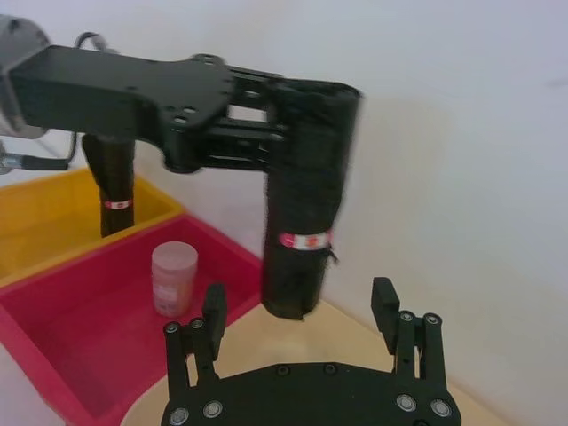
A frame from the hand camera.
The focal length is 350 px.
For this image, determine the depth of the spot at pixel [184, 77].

about 17.3 centimeters

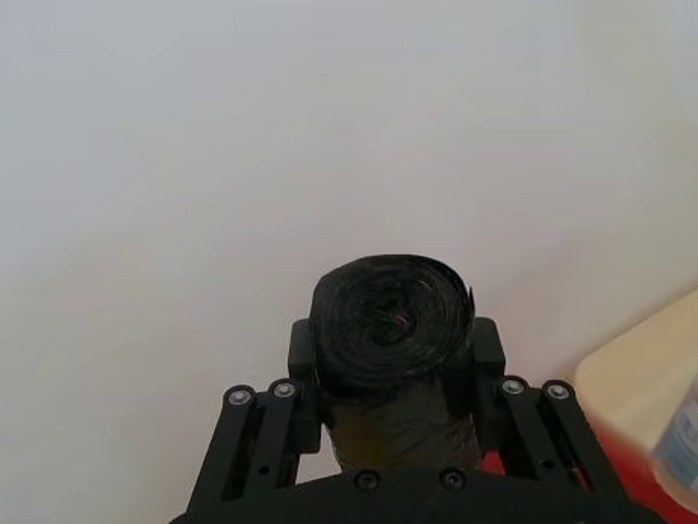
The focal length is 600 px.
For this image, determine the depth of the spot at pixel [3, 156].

about 24.6 centimeters

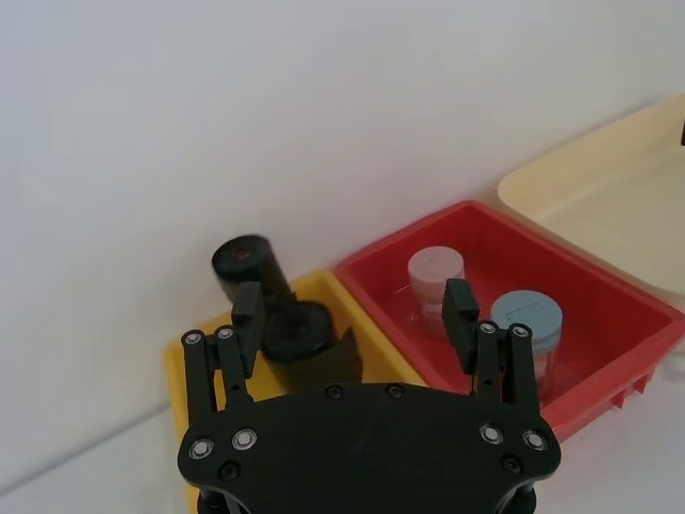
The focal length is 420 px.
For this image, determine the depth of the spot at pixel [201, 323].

about 40.1 centimeters

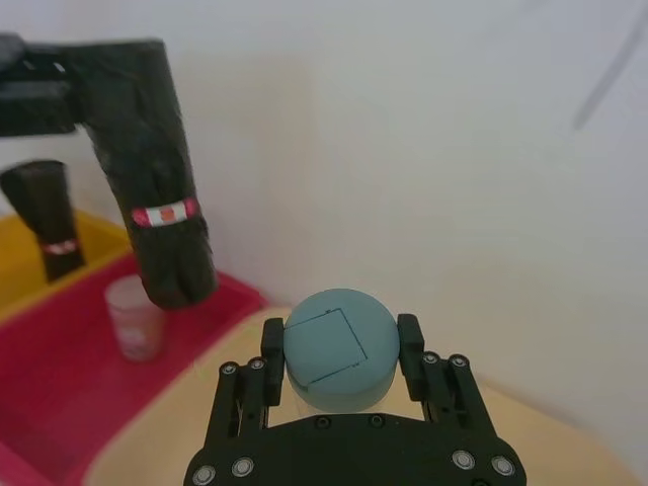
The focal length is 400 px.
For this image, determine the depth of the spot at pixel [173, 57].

about 36.7 centimeters

